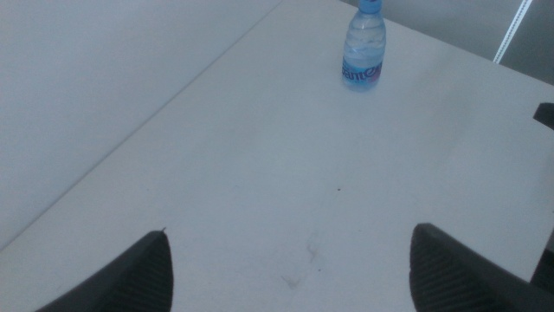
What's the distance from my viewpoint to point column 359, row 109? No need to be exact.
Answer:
66cm.
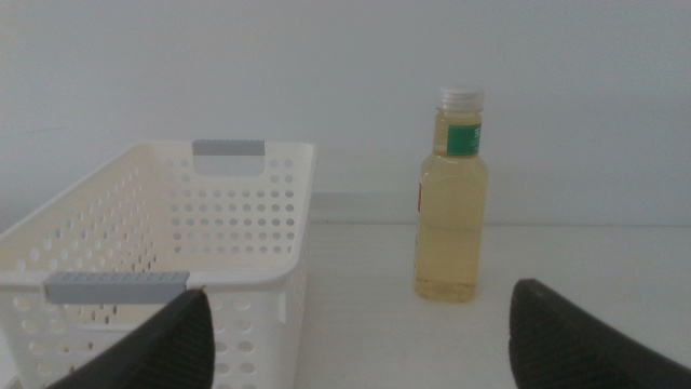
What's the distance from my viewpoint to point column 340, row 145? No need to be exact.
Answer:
61cm.
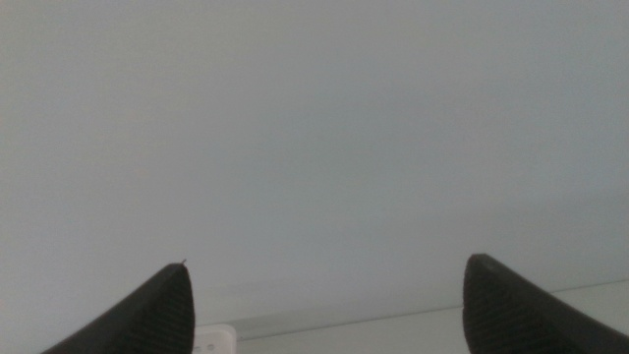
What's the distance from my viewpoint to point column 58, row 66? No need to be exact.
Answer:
48cm.
